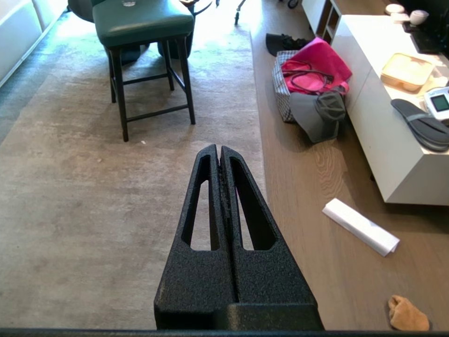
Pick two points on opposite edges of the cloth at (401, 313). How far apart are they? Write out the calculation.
Real span ≈ 12.0 cm
Edges: (388, 313), (423, 313)
Span in pixels = 423 − 388 = 35 px
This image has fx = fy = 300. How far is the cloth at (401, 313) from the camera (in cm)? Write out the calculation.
Depth = focal length × real span ÷ span in pixels = 300 × 12.0 ÷ 35 = 102.9 cm
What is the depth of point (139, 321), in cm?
106.4
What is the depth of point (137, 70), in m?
2.148
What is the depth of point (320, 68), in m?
1.803
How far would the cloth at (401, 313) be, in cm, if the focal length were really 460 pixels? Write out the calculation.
Depth = focal length × real span ÷ span in pixels = 460 × 12.0 ÷ 35 = 157.7 cm
